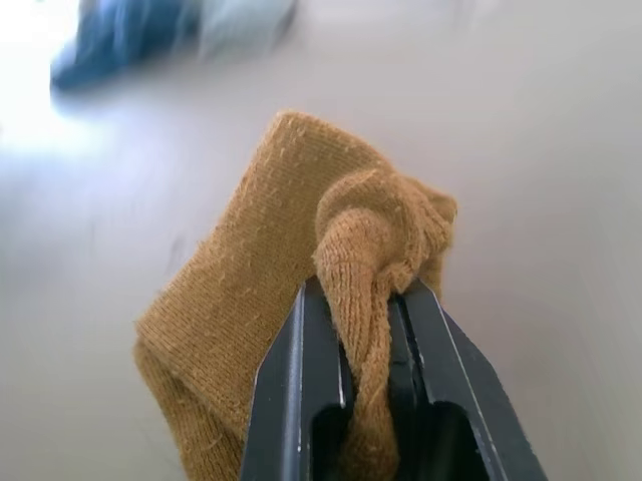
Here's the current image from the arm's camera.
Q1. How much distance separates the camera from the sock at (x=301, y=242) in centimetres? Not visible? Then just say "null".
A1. Approximately 10.6 centimeters

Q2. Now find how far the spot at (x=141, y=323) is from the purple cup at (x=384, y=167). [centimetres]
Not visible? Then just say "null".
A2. null

